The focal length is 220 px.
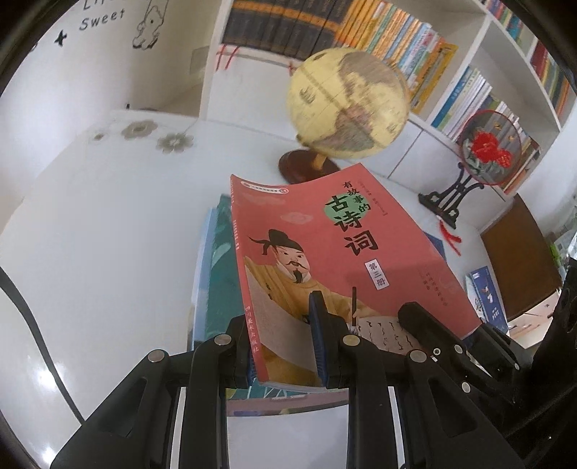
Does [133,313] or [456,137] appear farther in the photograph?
[456,137]

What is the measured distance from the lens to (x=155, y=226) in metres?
0.260

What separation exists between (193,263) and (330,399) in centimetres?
21.5

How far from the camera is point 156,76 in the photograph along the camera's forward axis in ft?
4.221

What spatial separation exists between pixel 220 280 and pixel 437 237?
512mm

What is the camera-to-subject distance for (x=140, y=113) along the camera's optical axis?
398mm

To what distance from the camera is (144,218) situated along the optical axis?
25.9cm

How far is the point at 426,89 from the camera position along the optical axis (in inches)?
14.28

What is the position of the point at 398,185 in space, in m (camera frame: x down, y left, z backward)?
(-0.149, -0.302, -0.536)

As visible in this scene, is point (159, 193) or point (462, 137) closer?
point (159, 193)

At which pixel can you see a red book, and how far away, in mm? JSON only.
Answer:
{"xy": [325, 260], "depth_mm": 167}

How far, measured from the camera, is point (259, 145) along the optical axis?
0.434 m

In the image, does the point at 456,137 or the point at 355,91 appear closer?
the point at 355,91

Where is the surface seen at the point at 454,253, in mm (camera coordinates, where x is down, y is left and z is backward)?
(33, -435, -455)

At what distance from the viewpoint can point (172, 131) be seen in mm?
386

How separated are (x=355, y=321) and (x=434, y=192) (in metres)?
0.547

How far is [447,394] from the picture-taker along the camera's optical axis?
44 mm

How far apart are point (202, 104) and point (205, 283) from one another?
1.407 ft
